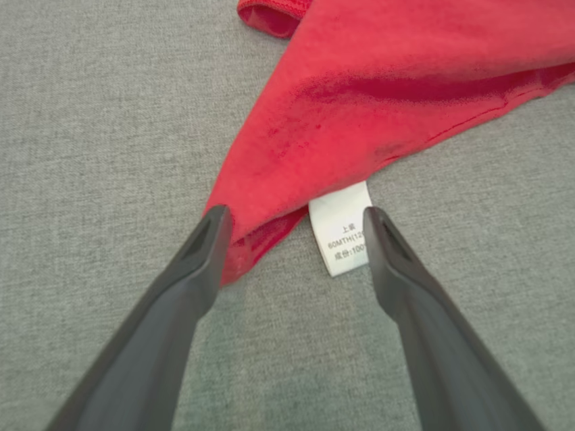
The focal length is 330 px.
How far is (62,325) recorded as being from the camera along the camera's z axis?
0.115m

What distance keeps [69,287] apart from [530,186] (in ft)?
0.647

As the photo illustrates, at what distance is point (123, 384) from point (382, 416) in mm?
94

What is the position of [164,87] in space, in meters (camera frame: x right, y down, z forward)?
(-0.059, -0.061, 0.154)

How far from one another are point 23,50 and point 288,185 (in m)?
0.161

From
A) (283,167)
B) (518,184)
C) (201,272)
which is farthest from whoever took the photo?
(518,184)

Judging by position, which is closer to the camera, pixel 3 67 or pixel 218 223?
pixel 218 223

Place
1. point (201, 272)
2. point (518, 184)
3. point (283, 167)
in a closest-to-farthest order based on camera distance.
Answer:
point (201, 272) → point (283, 167) → point (518, 184)

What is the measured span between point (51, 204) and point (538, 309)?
200 mm

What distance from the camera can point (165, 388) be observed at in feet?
0.216

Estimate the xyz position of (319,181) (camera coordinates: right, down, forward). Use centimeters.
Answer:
(1.2, -1.3, 12.2)

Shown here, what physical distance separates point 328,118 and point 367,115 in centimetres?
1.9

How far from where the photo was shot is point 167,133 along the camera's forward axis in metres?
0.144

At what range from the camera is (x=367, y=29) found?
122 mm

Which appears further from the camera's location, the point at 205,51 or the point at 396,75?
the point at 205,51

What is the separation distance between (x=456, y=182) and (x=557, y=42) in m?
0.075

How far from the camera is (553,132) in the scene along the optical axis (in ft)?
0.531

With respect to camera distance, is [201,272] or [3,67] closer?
[201,272]

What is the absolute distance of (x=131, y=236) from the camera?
127 millimetres

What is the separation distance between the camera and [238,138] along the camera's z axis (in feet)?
0.387

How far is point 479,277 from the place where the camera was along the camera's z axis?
13.4 cm

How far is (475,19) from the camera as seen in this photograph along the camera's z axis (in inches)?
5.05

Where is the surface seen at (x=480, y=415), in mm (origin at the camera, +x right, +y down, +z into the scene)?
(32, 34, 55)
